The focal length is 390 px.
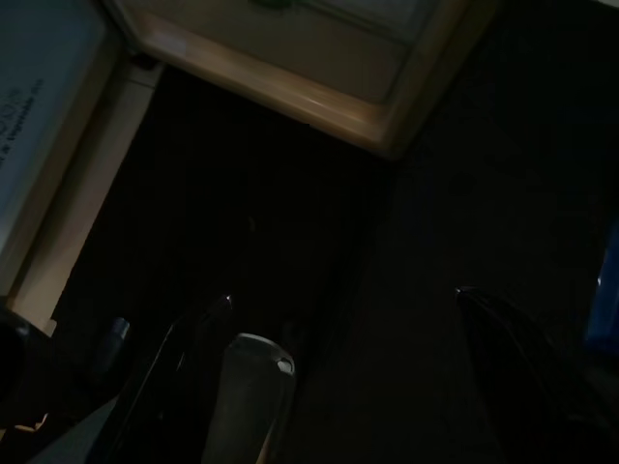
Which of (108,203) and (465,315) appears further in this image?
(108,203)

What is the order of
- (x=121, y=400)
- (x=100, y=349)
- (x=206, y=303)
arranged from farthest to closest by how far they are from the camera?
(x=100, y=349) > (x=206, y=303) > (x=121, y=400)

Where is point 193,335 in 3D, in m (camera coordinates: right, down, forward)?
(-0.025, 0.023, 0.084)

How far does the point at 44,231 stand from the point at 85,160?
0.482 feet

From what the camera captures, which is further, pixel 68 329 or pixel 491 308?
pixel 68 329

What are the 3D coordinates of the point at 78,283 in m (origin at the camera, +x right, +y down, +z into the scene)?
(-0.409, 0.100, 0.691)

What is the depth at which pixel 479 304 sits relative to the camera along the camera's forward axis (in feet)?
0.307

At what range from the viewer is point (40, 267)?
0.695 meters

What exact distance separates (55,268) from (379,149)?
2.004ft

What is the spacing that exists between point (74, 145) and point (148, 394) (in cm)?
77.5

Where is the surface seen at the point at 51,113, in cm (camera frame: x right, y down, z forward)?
(-43.0, -19.0, 65.0)

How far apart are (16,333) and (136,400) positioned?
45.0 cm

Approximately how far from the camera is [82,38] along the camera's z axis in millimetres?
652

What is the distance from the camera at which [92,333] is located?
677 millimetres

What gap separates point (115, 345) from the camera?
0.656 meters

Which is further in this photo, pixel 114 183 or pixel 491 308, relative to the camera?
pixel 114 183

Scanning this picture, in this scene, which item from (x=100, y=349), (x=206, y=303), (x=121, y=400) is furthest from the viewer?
(x=100, y=349)

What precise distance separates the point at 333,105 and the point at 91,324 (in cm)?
56.0

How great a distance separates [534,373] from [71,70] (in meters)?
0.778

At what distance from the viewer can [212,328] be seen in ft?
0.299

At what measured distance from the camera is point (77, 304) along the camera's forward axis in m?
0.686

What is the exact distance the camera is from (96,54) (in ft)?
2.186

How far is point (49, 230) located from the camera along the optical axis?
0.705 m
